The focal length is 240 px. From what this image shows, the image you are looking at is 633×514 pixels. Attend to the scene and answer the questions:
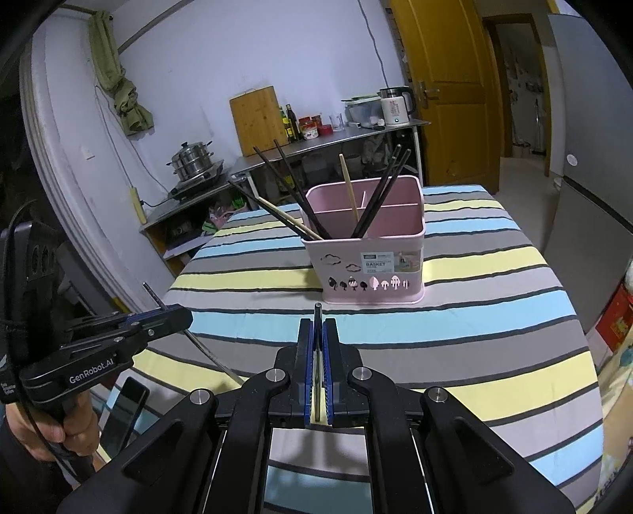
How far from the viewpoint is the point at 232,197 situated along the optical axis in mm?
1284

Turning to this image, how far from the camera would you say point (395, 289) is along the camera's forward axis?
30.1 cm

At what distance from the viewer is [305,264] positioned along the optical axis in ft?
1.40

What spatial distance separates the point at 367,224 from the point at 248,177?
111.5 centimetres

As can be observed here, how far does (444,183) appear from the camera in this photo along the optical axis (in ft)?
4.99

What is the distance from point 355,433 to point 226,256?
442mm

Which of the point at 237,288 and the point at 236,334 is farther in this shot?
the point at 237,288

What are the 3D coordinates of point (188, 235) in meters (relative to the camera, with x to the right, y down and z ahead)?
(-0.807, -0.193, 1.394)

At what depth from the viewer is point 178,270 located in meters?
1.47

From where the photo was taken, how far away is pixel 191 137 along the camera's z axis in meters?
1.36

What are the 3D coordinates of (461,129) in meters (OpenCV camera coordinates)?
(1.036, -0.956, 1.290)

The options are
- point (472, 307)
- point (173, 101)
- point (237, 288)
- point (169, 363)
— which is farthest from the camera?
point (173, 101)

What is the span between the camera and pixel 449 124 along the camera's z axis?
4.129 ft

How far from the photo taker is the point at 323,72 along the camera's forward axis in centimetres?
126.3

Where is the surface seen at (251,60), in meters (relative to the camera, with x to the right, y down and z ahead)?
(-0.417, -1.353, 1.142)

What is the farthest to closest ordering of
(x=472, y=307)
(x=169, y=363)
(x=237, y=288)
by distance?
(x=237, y=288), (x=169, y=363), (x=472, y=307)

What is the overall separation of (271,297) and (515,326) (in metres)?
0.36

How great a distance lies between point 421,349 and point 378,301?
9.2 centimetres

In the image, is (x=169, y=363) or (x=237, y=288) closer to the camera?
(x=169, y=363)

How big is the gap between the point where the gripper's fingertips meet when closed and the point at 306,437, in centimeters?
16.1

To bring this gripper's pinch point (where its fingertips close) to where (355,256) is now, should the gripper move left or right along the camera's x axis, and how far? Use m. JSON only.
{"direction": "right", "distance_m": 0.046}

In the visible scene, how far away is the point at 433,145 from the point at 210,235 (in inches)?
60.48

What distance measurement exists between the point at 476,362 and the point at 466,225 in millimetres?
263

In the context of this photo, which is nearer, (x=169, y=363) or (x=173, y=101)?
(x=169, y=363)

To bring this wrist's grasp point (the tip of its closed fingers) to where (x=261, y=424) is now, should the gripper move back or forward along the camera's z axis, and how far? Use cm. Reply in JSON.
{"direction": "back", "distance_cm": 7.4}

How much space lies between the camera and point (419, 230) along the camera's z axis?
0.26m

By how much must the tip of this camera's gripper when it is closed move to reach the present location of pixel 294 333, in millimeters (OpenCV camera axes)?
(-28, 55, 187)
